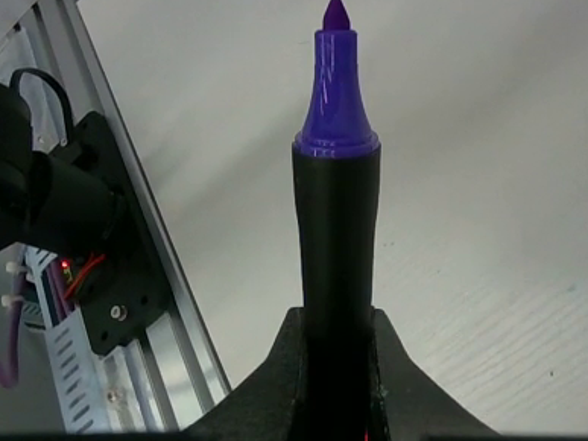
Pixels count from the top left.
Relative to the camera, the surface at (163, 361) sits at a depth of 38.6 centimetres.
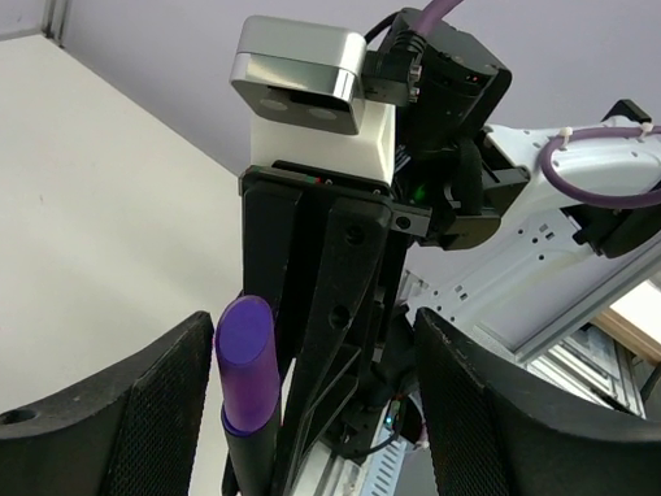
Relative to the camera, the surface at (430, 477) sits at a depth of 63.5 centimetres.
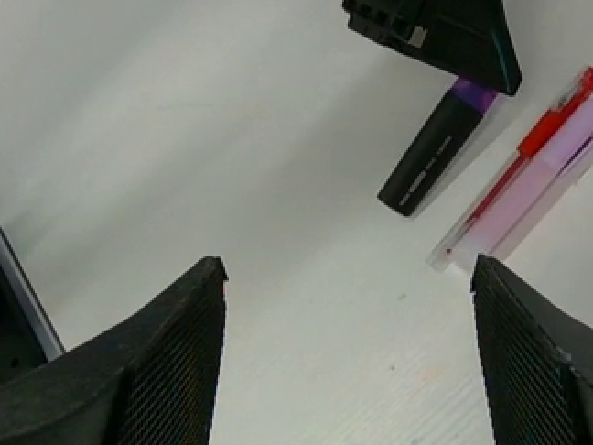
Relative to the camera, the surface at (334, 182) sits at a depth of 44.7 centimetres.
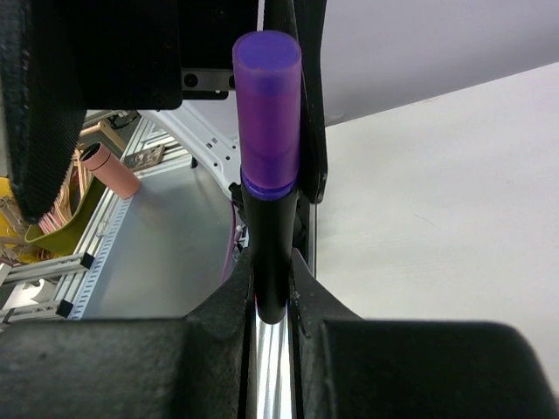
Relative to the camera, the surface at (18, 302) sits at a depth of 74.5 centimetres.
